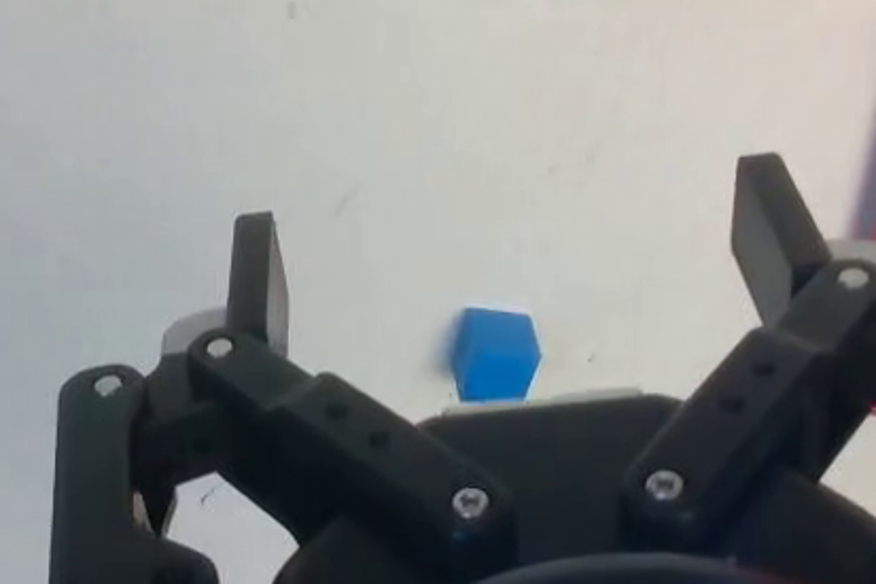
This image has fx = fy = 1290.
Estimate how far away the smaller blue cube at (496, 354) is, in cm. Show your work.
Actual span ≈ 3.9 cm
Edge pixels: (452, 354), (539, 354)
Span in the image = 539 - 452 = 87 px
Depth = focal length * actual span / span in the image = 1290 * 3.9 / 87 = 57.8 cm
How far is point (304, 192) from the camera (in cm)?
50.9
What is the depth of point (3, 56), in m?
0.462
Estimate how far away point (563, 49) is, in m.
0.477
